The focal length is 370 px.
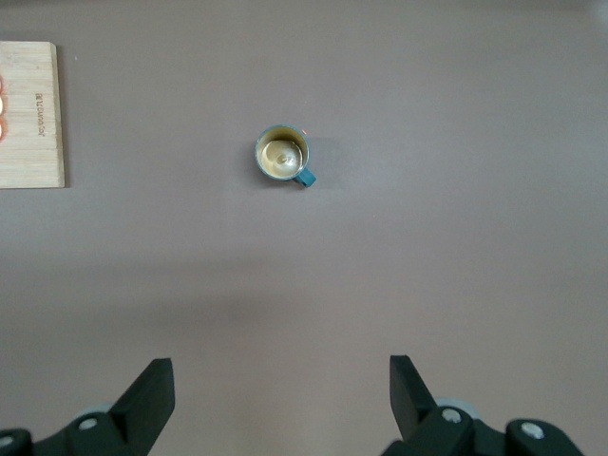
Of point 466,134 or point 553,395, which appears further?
point 553,395

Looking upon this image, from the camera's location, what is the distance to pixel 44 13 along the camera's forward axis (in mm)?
615

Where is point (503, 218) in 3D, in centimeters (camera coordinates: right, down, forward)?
(36.5, -2.1, 67.5)

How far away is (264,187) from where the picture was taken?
65.2 cm

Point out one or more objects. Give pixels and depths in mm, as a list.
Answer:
- cup [283, 158]: 648 mm

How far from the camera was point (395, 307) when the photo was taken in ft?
2.222

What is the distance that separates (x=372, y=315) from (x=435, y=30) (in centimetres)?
52.3

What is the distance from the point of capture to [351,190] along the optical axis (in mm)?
659

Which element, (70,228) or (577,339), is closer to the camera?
(70,228)

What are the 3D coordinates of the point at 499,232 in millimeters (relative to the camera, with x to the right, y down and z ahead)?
(357, 5, 677)

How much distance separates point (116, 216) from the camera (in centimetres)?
64.3

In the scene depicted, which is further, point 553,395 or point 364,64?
point 553,395

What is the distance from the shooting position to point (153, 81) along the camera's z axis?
0.631 metres

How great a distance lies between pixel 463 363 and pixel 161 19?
82.4 cm

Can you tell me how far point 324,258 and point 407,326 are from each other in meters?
0.200

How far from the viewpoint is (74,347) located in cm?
65.6

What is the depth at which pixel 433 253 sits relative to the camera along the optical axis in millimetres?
674

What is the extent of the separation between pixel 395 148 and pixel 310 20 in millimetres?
269
